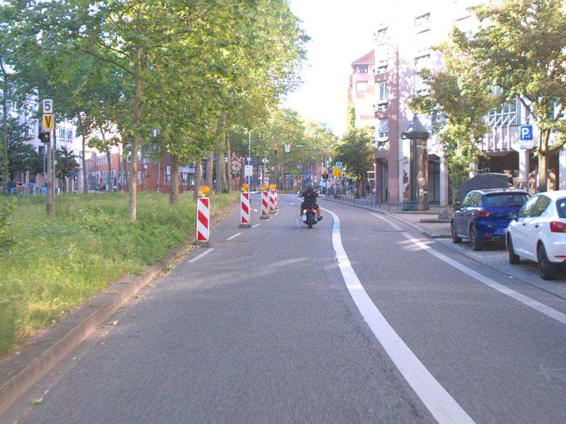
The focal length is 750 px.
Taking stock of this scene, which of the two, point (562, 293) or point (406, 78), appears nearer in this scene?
point (562, 293)

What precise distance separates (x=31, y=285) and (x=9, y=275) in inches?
36.2

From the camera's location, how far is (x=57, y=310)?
25.6 ft

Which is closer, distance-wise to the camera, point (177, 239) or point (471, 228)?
point (177, 239)

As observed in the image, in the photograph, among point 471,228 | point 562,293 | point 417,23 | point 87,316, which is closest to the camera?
point 87,316

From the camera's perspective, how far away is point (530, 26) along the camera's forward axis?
2065 cm

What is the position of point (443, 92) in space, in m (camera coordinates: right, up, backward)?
(6.89, 4.93, -32.16)

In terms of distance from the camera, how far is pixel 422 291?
11.2 metres

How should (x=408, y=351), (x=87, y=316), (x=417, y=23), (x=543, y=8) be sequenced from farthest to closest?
(x=417, y=23) → (x=543, y=8) → (x=87, y=316) → (x=408, y=351)

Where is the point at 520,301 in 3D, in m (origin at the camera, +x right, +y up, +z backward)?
(3.22, -1.16, -10.25)

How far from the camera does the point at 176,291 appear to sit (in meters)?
10.6

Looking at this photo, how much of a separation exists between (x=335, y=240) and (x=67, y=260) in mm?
11341

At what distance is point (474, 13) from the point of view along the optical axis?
22925 millimetres

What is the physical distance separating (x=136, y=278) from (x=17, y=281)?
297 centimetres

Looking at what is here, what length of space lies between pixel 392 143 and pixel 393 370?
166 ft

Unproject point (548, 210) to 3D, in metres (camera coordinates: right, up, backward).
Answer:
(4.59, 0.02, -12.99)

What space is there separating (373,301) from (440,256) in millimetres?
7009

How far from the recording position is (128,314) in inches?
348

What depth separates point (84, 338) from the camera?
24.2 feet

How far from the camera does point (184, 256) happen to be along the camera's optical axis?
15884mm

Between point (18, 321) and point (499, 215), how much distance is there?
13517mm

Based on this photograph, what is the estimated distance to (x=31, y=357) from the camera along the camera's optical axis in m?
5.94

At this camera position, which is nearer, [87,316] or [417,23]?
[87,316]
